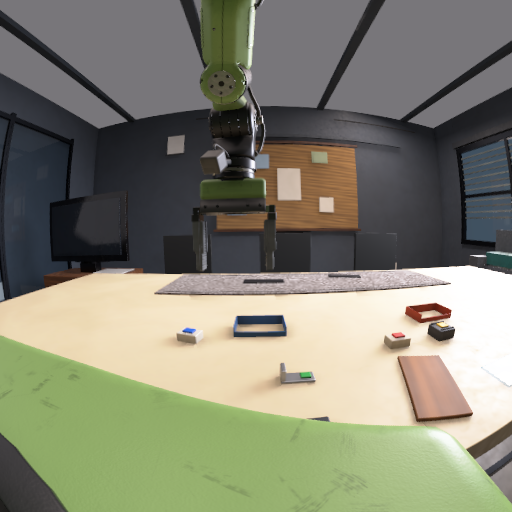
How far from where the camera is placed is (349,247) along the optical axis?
3.662 metres

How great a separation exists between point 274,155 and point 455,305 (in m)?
3.310

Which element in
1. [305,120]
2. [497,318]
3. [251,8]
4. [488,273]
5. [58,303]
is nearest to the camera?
[251,8]

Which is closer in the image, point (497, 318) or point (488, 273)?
point (497, 318)

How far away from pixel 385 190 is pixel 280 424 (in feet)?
13.943

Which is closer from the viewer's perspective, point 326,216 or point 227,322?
point 227,322

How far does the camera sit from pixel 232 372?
387mm

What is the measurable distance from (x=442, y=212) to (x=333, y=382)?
4.710m

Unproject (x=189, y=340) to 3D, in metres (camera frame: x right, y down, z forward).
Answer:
(-0.143, 0.182, 0.495)

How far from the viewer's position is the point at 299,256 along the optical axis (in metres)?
2.188

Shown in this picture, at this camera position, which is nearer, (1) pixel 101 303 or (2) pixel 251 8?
(2) pixel 251 8

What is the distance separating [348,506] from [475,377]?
465mm

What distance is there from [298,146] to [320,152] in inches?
13.61

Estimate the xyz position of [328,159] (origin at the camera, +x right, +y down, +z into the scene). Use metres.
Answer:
(1.107, -1.473, 3.445)

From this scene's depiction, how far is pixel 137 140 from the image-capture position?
3500 mm

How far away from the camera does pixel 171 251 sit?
7.202 ft

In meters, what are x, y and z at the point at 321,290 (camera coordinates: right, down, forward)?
(0.249, 0.131, 0.907)

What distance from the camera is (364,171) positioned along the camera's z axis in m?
3.527

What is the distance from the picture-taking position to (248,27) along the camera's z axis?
0.216 m

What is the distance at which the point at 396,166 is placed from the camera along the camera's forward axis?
350.3cm

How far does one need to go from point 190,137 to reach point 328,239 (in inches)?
106.40

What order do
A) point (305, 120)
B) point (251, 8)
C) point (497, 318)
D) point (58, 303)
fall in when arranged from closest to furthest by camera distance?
point (251, 8) → point (497, 318) → point (58, 303) → point (305, 120)

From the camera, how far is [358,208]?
3594 mm
